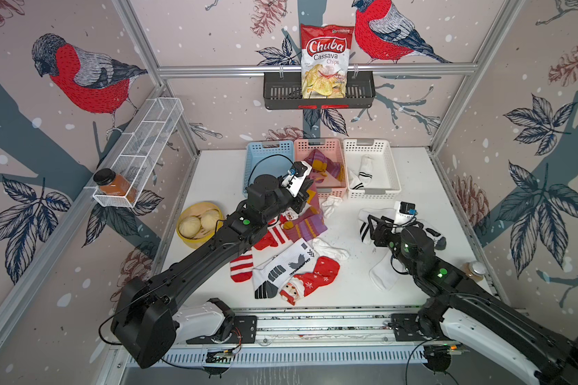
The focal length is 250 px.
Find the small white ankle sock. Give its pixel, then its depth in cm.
(320, 248), 88.9 cm
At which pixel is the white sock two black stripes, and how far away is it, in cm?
(366, 173), 110.3 cm
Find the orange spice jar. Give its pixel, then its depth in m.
(109, 183), 0.605 m
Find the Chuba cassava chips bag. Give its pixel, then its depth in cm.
(326, 49), 86.3 cm
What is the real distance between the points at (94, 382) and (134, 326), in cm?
49.0
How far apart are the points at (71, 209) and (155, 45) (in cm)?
61.7
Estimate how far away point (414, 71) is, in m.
0.955
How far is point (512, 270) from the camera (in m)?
0.821
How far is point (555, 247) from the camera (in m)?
0.687
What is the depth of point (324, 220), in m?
0.962
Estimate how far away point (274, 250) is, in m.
0.909
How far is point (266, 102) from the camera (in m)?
0.917
